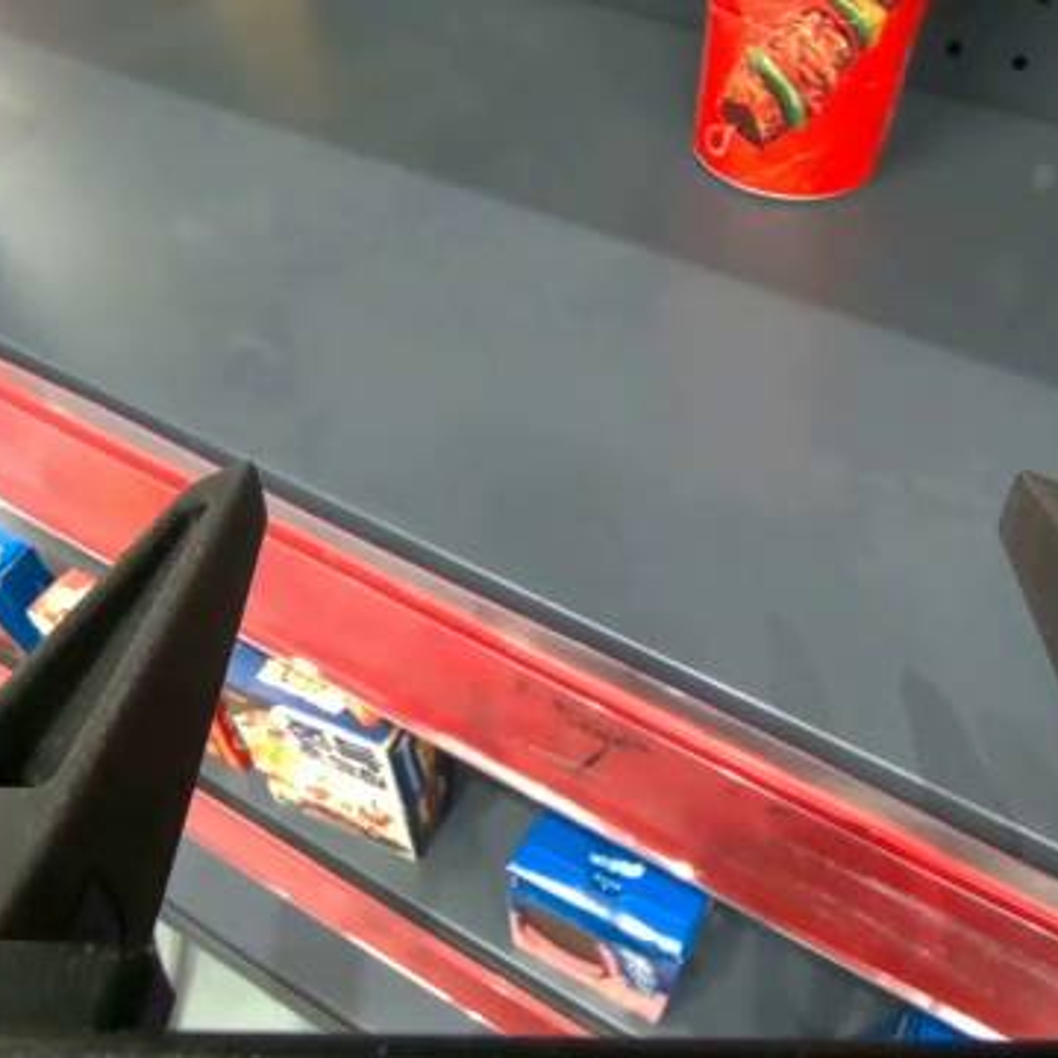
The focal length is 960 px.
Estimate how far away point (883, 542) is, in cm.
27.0
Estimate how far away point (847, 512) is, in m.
0.276
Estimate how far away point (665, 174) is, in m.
0.371
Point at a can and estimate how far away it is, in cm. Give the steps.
Position in the image: (806, 57)
Edge pixels: (700, 99), (894, 99)
Apparent size = 894 - 700 = 194 px
Actual size ~ 6.9 cm
Distance = focal length * actual size / apparent size = 960 * 6.9 / 194 = 34.1 cm
